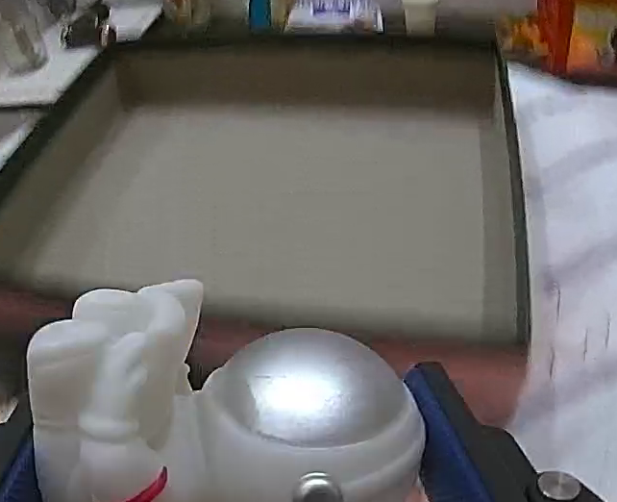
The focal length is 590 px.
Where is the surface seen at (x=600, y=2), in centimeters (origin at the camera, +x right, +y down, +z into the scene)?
(51.0, -41.0, 86.1)

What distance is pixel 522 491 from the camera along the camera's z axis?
76 millimetres

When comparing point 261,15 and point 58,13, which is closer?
point 261,15

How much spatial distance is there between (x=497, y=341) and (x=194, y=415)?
140 millimetres

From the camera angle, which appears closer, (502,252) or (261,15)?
(502,252)

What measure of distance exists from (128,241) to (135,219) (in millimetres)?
19

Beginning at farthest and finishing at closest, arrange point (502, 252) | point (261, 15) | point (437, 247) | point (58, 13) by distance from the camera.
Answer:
1. point (58, 13)
2. point (261, 15)
3. point (437, 247)
4. point (502, 252)

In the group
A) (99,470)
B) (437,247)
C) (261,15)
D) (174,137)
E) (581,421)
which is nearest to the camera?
(99,470)

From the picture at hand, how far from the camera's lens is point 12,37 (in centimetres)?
105.5

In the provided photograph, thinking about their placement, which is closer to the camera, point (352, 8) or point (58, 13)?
point (352, 8)

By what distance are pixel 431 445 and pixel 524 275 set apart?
5.53 inches

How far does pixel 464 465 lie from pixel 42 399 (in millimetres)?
65

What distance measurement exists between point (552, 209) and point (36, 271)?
0.300 m

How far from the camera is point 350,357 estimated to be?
10.3 centimetres

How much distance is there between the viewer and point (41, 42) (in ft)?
3.617

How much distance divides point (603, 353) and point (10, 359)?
0.276 m

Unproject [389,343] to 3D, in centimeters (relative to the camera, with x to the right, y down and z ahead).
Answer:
(3.0, 3.4, 21.3)

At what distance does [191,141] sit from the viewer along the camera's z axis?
392 millimetres

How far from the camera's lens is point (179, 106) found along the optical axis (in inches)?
16.70

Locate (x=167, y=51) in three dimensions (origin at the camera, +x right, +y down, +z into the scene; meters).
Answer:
(-0.100, -0.145, 0.405)

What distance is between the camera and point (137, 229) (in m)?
0.337

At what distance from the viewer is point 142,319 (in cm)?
9.4

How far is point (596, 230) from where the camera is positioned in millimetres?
301
